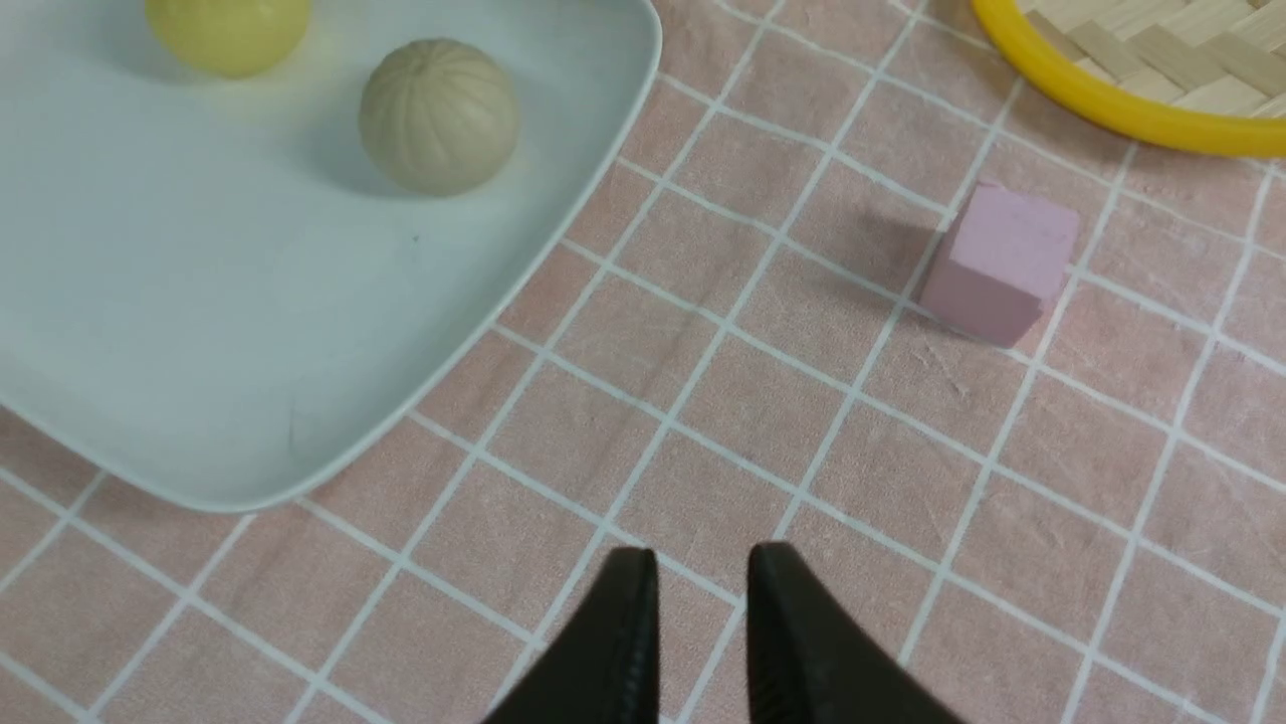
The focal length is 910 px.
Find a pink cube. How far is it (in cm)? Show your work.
Pixel: (993, 285)
Edge pixels: (972, 333), (1033, 196)
Size in pixels = √((1033 - 972)² + (333 - 196)²) = 150 px
Actual size ≈ 4.8 cm
Distance from the camera = focal length × actual size / size in pixels = 910 × 4.8 / 150 = 29.1 cm
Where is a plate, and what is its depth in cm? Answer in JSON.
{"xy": [247, 295], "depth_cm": 31.1}
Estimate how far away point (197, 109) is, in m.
0.339
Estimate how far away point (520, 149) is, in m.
0.332
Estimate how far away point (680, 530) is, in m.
0.286
